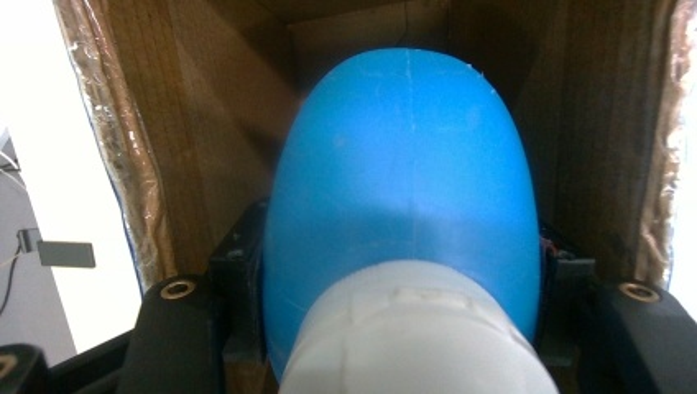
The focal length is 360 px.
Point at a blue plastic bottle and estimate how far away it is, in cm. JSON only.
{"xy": [403, 184], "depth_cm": 6.9}
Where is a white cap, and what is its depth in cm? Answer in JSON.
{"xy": [408, 332], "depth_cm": 5.1}
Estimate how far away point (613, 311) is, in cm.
6.3
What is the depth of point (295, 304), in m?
0.075
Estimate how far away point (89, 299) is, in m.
0.295
